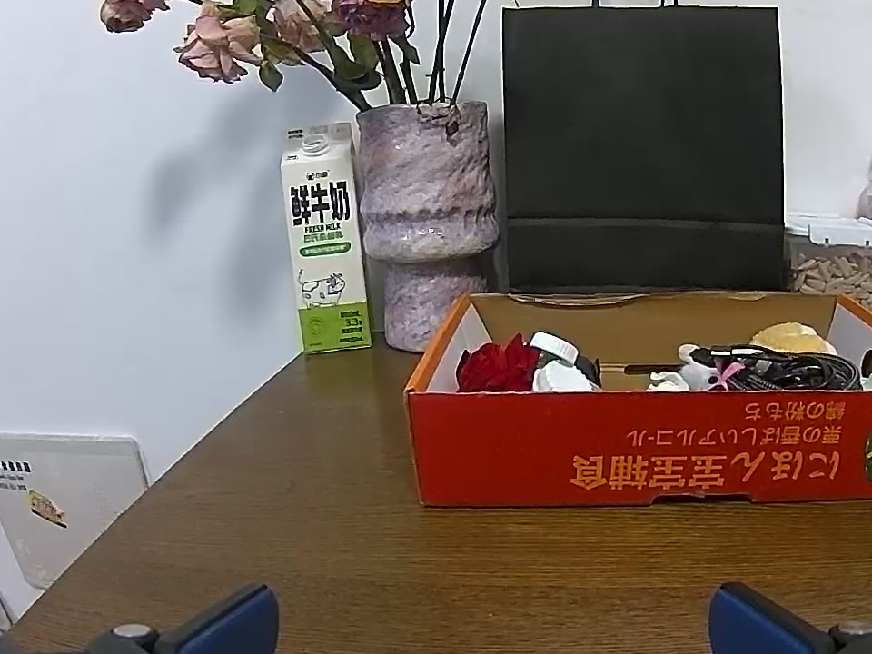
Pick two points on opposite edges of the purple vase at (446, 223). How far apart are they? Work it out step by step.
Real size ~ 12.4 cm
Edges: (364, 232), (496, 219)
Apparent size = sqrt((496 - 364)**2 + (232 - 219)**2) = 133 px
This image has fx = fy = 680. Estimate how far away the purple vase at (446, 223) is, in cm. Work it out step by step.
Depth = focal length * real size / apparent size = 680 * 12.4 / 133 = 63.4 cm
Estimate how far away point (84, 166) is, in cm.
74.2
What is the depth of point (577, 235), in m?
0.592
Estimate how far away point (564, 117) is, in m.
0.556
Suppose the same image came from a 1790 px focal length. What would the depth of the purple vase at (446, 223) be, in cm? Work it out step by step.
Depth = focal length * real size / apparent size = 1790 * 12.4 / 133 = 166.9 cm
